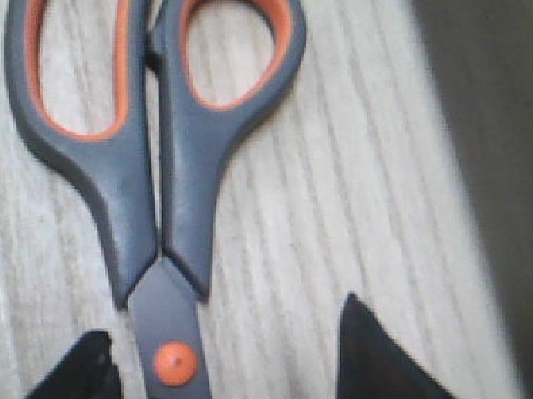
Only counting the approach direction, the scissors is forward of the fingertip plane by 2 inches.
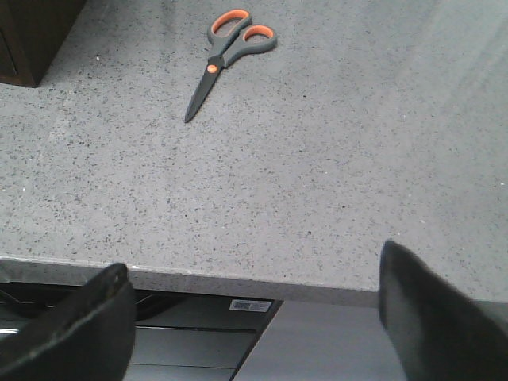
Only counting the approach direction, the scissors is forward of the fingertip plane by 15 inches.
